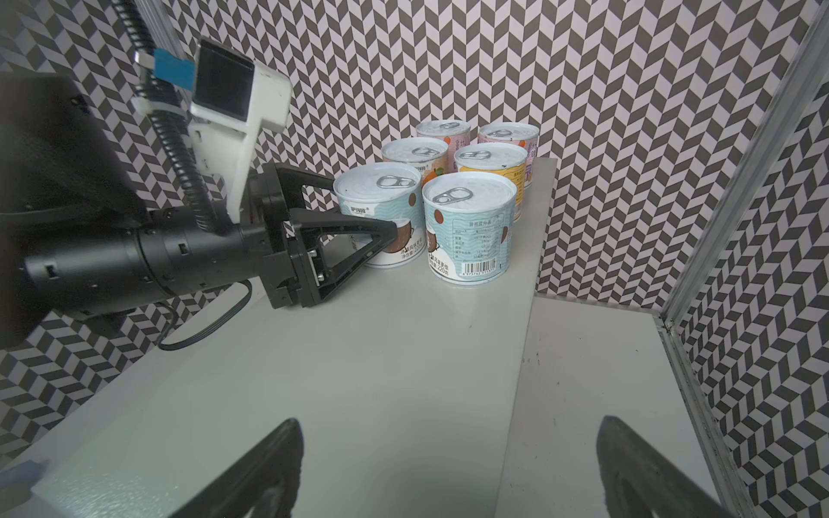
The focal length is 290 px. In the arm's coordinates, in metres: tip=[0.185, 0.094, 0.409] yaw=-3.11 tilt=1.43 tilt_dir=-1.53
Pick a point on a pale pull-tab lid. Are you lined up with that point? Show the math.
Pale pull-tab lid: pixel (456, 195)
Spot straight below the gripper: (453, 507)
Offset right in the image ≈ 0.013 m
Offset up in the image ≈ 0.169 m
Image right, in the arm's axes = (cos(yaw), sin(yaw)) = (cos(-3.11), sin(-3.11)) = (-1.000, -0.032)
Image up, in the arm's axes = (-sin(yaw), cos(yaw)) = (0.032, -1.000)
Move = offset right · image right + offset up · image up = 0.013 · (-1.000, -0.032) + 0.169 · (0.032, -1.000) = (-0.008, -0.169) m
Target = tip + move = (0.185, 0.094) + (-0.008, -0.169) = (0.177, -0.075) m
Distance to move = √((-0.008)² + (-0.169)²) = 0.169 m
Lined up (within 0.02 m)? 0.169 ≥ 0.02, so no
